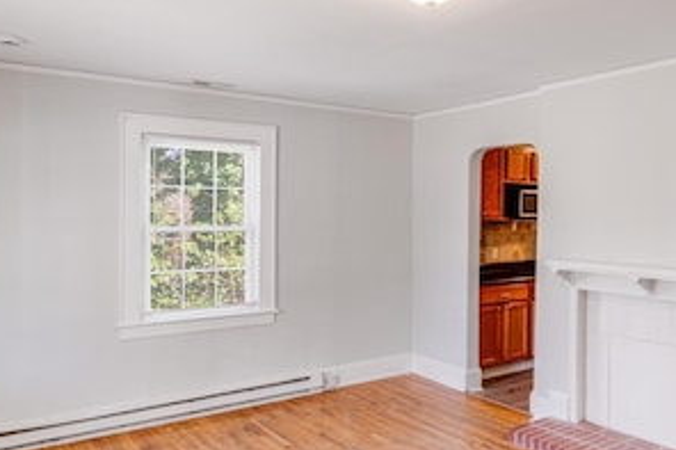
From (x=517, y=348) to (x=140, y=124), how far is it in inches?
150

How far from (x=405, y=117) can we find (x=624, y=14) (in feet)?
10.6

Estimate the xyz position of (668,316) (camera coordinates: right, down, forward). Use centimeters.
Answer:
(204, 57, 365)

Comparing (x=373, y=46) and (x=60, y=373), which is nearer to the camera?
(x=373, y=46)

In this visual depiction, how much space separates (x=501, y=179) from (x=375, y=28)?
3.08 metres

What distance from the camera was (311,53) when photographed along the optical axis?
3.85m

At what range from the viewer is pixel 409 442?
167 inches

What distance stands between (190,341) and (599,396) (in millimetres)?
3015

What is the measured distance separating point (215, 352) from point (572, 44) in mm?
3469

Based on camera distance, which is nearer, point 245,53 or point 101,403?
point 245,53

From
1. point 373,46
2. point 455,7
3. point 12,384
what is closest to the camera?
point 455,7

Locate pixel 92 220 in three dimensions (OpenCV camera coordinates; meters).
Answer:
(-1.63, -0.04, 4.73)

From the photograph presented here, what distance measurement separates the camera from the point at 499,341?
578 centimetres

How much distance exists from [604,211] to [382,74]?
69.4 inches

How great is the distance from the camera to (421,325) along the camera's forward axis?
5.91m

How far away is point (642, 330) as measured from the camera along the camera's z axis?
12.5 feet

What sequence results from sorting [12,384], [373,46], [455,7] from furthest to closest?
[12,384]
[373,46]
[455,7]

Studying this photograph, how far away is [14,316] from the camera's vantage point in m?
4.52

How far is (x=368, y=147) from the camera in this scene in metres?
5.81

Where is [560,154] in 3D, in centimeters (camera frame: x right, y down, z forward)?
(160, -50, 431)

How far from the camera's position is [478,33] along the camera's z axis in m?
3.25

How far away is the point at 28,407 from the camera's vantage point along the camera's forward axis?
4556 millimetres

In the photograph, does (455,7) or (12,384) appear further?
(12,384)
